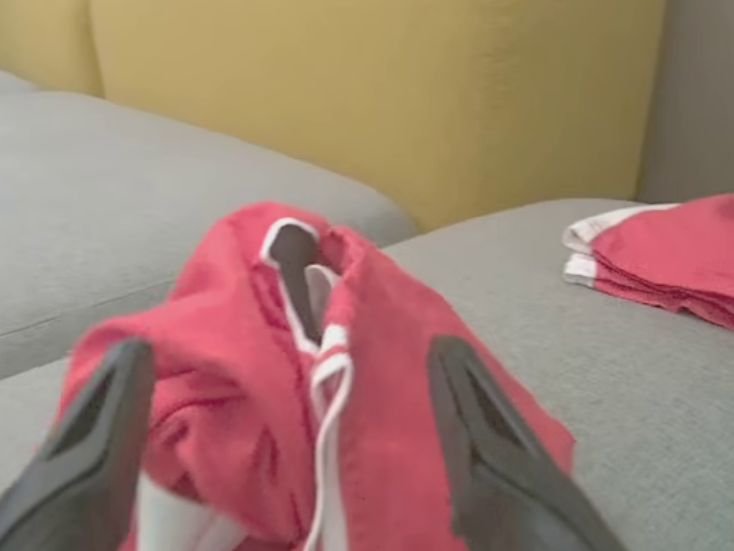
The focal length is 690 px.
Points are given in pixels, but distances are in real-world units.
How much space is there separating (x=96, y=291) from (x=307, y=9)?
19.86 inches

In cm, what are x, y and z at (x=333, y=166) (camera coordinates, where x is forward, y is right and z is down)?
(90.7, -4.5, -14.1)

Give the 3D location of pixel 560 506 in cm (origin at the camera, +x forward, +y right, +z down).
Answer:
(7.7, 2.1, 2.5)

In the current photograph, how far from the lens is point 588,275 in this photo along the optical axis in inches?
17.11

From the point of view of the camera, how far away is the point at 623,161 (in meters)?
0.880

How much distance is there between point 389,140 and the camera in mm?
813

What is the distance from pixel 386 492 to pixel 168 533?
0.172 feet

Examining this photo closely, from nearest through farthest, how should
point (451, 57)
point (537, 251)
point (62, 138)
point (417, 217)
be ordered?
1. point (537, 251)
2. point (451, 57)
3. point (417, 217)
4. point (62, 138)

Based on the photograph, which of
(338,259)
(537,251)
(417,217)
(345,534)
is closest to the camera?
(345,534)

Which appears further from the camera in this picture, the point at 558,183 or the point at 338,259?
the point at 558,183

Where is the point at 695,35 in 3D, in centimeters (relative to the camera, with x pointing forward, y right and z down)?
(85.1, 37.9, -27.8)

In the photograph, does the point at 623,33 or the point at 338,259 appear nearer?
the point at 338,259

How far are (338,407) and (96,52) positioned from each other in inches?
63.91

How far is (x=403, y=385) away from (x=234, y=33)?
3.144ft

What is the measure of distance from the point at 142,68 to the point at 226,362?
130.7cm

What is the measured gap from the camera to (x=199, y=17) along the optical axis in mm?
1099

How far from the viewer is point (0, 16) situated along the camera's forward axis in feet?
6.487

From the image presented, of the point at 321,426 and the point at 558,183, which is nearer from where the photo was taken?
the point at 321,426

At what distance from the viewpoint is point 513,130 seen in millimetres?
741

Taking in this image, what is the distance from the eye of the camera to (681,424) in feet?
1.004

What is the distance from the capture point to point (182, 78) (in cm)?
119.6

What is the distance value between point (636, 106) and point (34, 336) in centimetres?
71.3

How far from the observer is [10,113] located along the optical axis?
3.545 ft
